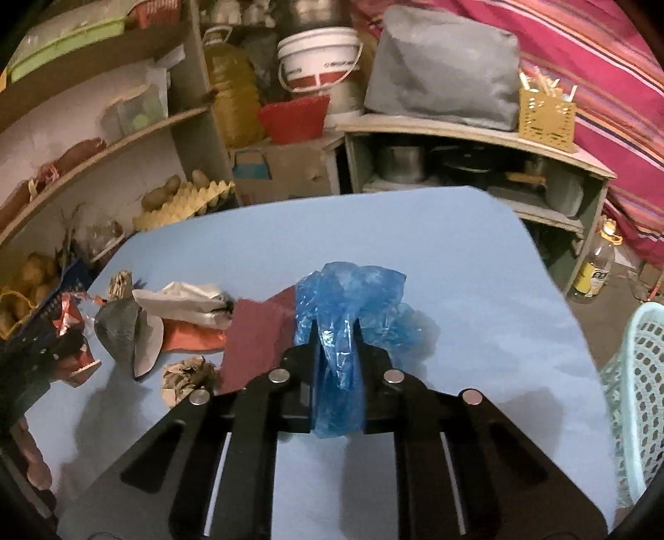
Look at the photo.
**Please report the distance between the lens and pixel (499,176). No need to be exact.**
about 0.59 metres

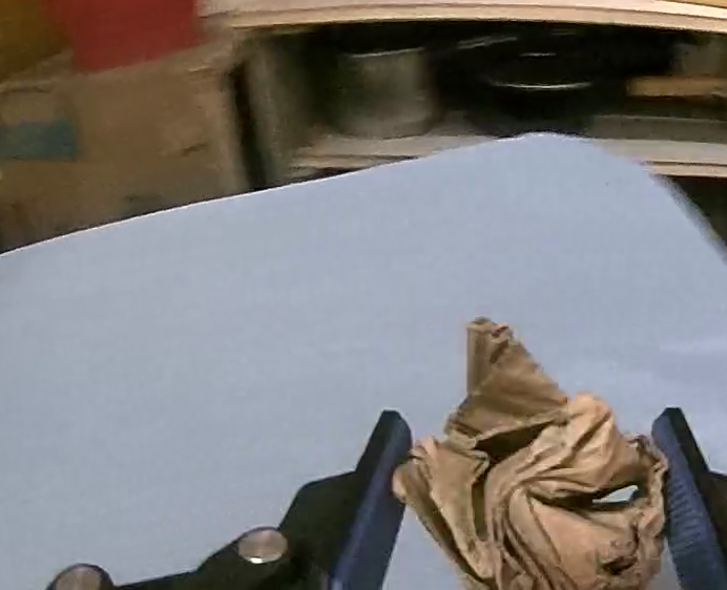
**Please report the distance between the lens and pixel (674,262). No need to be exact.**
about 0.33 metres

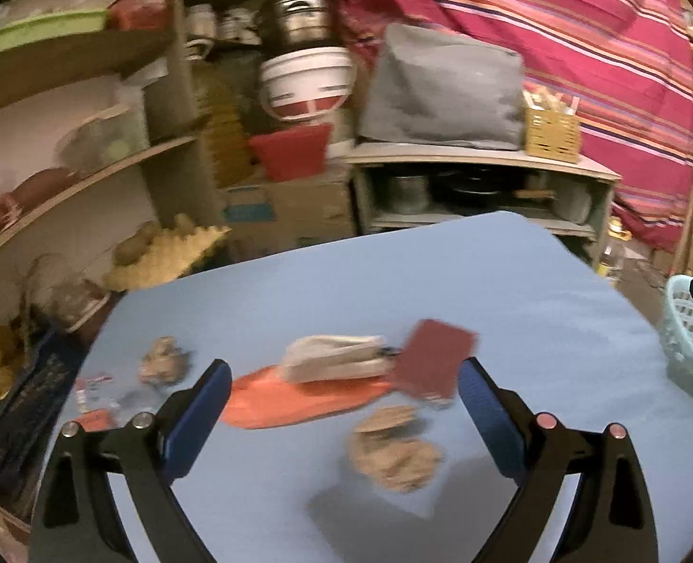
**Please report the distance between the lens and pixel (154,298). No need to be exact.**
about 0.39 metres

